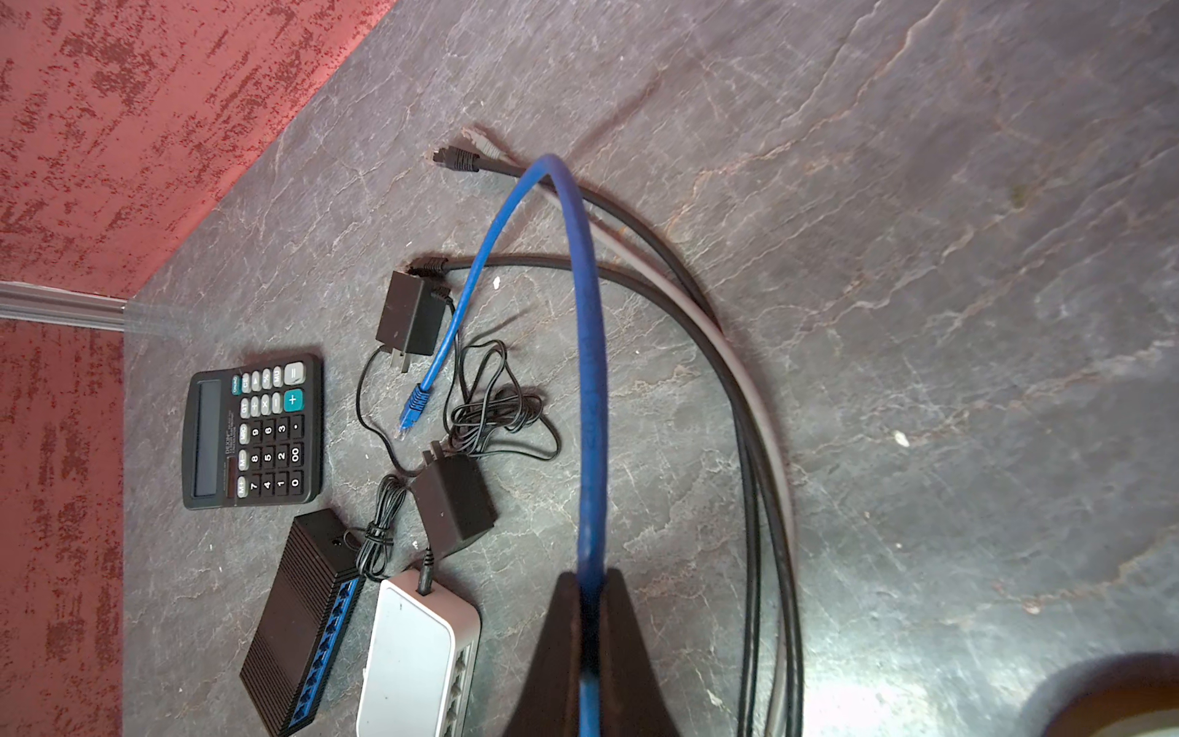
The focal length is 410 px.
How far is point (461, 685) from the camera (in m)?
0.253
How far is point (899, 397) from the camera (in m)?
0.172
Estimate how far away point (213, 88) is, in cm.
41.5
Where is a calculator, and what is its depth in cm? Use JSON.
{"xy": [252, 451], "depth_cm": 36.4}
